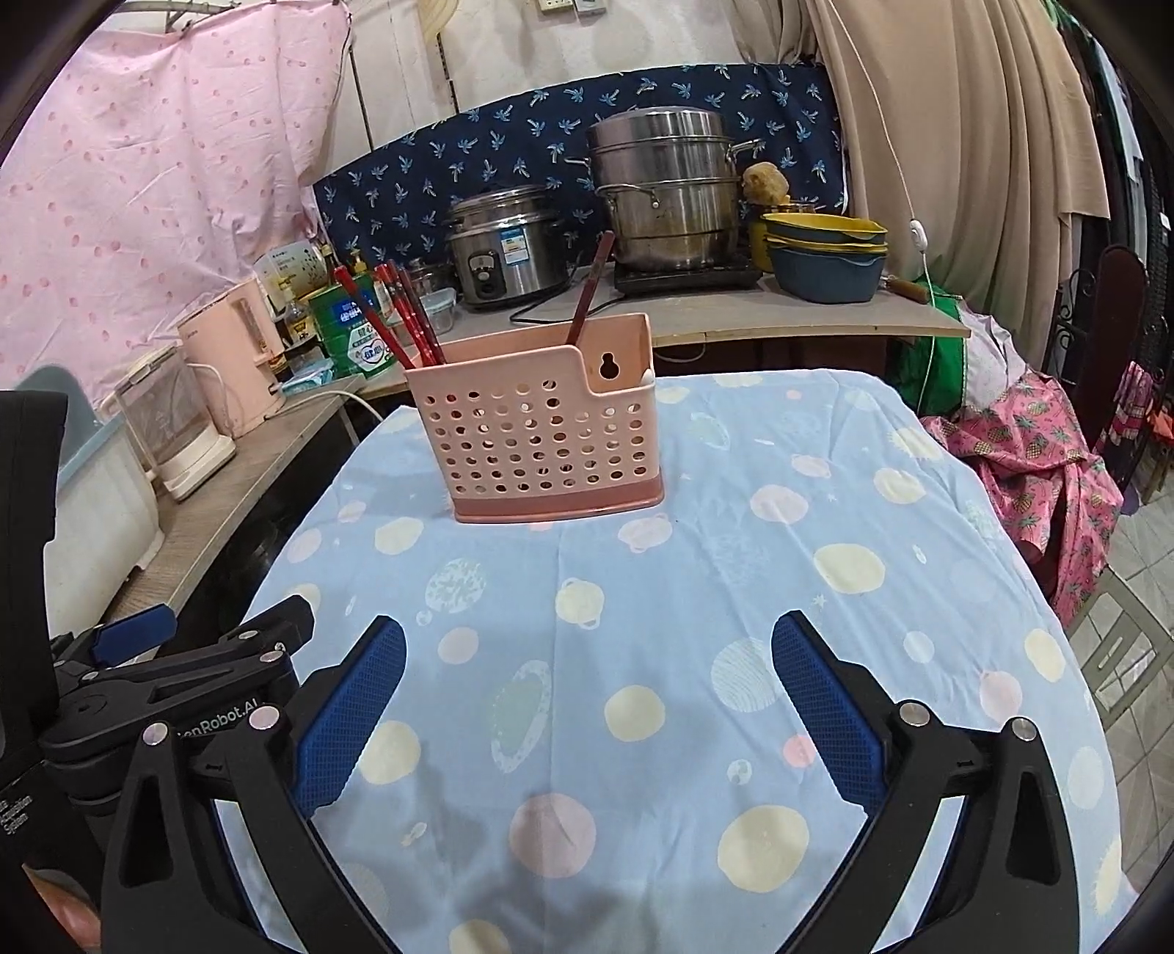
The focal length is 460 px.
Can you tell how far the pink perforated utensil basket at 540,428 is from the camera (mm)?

332 mm

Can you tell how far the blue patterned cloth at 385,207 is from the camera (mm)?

1001 mm

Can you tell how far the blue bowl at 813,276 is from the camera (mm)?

641 mm

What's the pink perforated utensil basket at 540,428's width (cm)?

17.9 cm

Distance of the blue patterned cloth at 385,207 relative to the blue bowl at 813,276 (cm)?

110.9 cm

